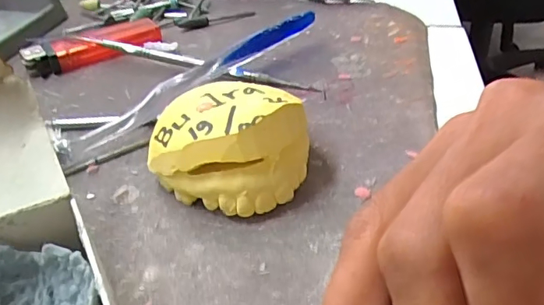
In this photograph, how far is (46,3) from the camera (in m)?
0.344

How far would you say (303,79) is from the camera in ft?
0.878

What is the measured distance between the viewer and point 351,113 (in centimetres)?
24.2

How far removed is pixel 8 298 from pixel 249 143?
0.291ft

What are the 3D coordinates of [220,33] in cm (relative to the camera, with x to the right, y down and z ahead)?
(-3.2, -7.5, 32.3)

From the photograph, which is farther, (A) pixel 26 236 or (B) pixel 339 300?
(A) pixel 26 236

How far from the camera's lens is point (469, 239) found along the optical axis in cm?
8.7

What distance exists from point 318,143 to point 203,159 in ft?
0.208

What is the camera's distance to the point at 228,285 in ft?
0.545

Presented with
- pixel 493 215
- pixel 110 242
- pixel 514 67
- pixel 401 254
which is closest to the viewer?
pixel 493 215

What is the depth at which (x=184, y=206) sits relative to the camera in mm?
196

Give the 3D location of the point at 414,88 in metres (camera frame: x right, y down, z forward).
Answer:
(0.071, -0.032, 0.255)

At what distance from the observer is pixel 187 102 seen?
0.651 ft

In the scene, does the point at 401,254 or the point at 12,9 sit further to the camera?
the point at 12,9

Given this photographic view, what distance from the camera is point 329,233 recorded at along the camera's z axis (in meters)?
0.182

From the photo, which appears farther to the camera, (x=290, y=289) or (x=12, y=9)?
(x=12, y=9)

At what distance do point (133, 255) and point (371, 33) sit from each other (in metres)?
0.203

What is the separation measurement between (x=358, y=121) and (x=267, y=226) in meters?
0.076

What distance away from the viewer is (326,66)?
28.1cm

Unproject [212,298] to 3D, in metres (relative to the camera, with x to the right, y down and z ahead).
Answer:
(-0.019, 0.046, 0.161)

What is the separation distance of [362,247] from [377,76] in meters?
0.165

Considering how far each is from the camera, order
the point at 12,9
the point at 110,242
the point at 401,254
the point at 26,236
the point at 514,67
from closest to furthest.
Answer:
the point at 401,254, the point at 26,236, the point at 110,242, the point at 12,9, the point at 514,67

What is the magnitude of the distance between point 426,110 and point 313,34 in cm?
10.0
